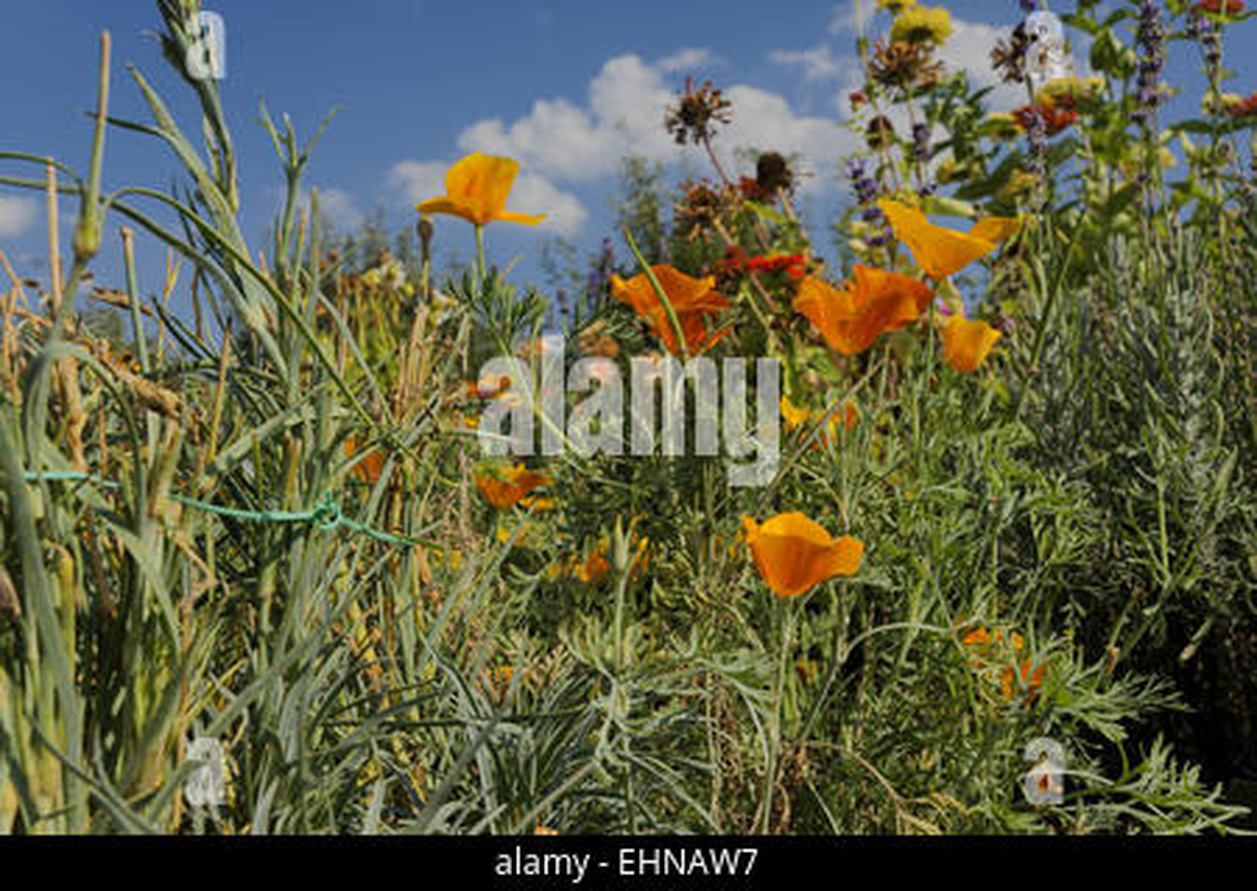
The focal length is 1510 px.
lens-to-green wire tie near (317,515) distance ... 22.3 in
